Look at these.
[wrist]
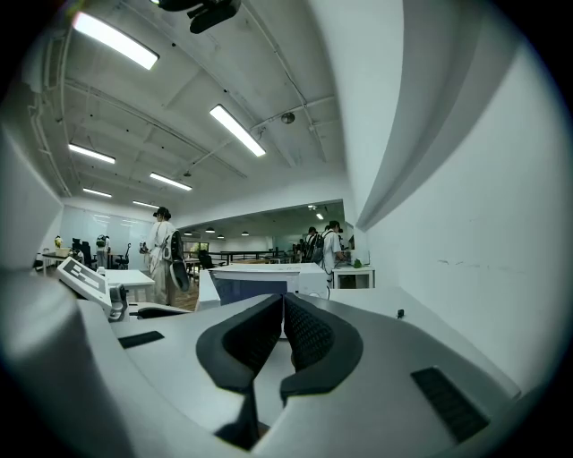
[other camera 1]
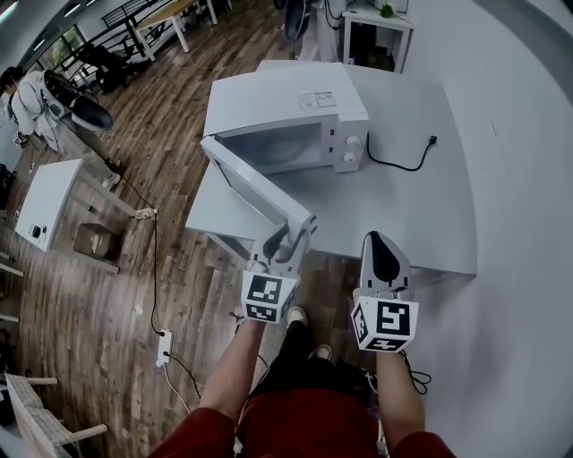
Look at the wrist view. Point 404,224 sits 0.71 metres from the camera.
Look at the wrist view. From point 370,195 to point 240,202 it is 3.62 metres.
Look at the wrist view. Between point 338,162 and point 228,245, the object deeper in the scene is point 228,245.
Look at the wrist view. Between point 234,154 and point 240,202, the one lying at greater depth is point 240,202.
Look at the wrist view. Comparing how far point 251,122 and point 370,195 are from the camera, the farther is point 251,122.
